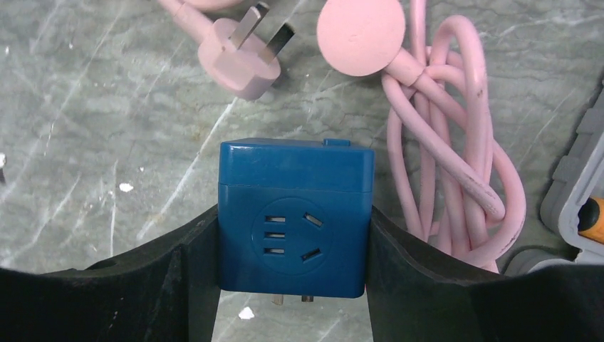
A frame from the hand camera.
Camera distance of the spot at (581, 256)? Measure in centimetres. 15.3
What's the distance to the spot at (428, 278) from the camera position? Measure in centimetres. 6.6
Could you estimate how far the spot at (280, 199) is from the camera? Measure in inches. 4.6
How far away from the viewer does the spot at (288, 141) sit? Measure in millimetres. 136
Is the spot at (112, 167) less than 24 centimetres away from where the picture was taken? yes
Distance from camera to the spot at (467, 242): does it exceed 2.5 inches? yes
